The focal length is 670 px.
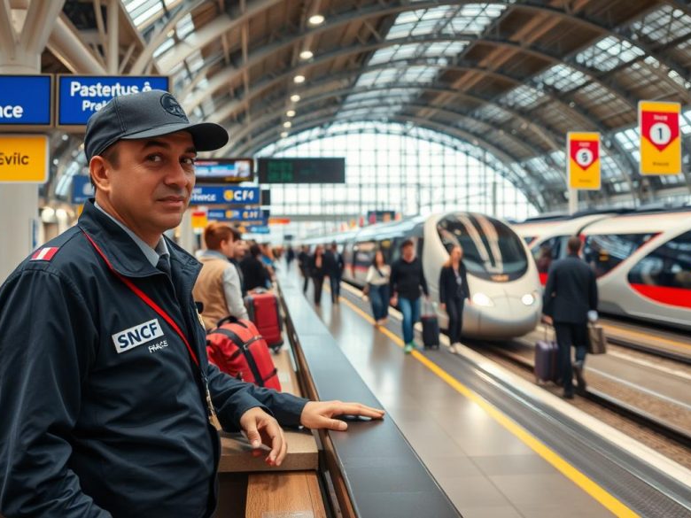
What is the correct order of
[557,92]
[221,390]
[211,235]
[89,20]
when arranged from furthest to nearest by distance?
[557,92] > [89,20] > [211,235] > [221,390]

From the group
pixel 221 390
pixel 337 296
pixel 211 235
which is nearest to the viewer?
pixel 221 390

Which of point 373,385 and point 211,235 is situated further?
point 373,385

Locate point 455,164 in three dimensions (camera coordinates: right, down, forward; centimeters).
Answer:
(951, -818, 5781)

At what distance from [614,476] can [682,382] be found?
5.06 metres

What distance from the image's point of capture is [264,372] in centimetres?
335

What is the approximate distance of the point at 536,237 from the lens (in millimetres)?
20833

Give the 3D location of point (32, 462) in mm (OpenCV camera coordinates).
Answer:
(-565, 368, 1195)

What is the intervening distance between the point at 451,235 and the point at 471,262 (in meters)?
0.73

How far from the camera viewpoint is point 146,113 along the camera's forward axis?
1.41 meters

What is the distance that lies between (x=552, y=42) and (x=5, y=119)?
30.4 meters

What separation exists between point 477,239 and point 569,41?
23857 mm

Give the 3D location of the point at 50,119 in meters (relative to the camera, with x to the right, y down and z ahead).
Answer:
(-2.67, -1.26, 5.98)

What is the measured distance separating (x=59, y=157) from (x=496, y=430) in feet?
84.8

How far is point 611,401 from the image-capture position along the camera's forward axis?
7.64m

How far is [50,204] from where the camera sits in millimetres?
27232

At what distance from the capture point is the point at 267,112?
36.1m

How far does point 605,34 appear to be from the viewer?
1099 inches

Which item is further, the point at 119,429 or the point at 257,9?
the point at 257,9

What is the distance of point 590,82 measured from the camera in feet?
115

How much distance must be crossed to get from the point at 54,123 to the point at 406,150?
5225cm

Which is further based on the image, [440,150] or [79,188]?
[440,150]

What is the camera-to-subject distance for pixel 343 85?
4072 cm
